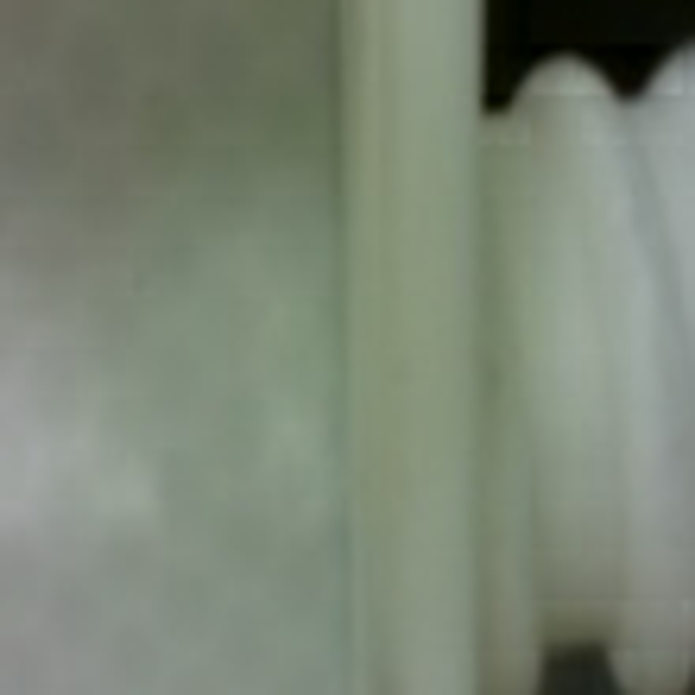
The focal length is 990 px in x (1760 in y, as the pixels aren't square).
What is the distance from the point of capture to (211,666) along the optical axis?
0.103 m

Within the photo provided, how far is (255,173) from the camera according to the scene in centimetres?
9.3

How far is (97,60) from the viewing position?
8.9 cm

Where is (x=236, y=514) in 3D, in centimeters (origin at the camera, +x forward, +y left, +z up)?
(10.0, 1.1, -0.9)

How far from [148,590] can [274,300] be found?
2.2 cm

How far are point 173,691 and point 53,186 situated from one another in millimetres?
32

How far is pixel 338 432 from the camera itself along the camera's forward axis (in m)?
0.099

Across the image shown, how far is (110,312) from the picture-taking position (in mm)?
94

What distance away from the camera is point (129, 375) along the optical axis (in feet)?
0.314

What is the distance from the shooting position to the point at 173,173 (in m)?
0.092

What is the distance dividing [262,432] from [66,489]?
1.9 centimetres

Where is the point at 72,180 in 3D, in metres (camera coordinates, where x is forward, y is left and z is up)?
(0.091, 0.025, 0.009)

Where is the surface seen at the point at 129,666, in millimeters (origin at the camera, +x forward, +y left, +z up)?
(103, 22, -18)

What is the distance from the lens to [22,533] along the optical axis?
98 mm

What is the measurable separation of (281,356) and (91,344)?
18mm

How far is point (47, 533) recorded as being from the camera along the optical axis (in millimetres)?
99
